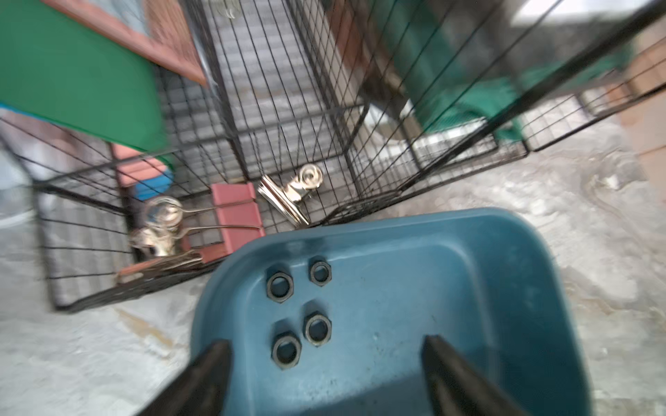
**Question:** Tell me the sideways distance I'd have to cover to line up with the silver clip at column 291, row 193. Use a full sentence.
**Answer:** In the left-right direction, the silver clip at column 291, row 193 is displaced from the claw by 2.8 centimetres left.

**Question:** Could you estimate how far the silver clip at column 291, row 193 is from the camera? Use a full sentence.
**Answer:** The silver clip at column 291, row 193 has a depth from the camera of 18.9 centimetres.

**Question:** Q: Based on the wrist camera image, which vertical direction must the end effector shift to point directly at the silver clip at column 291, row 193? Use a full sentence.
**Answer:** To face the silver clip at column 291, row 193 head-on, the arm should shift in its camera frame up.

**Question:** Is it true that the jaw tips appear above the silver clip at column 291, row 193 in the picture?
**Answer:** No.

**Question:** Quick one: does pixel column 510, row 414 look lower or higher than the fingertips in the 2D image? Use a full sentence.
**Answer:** Pixel column 510, row 414 is lower in the 2D image.

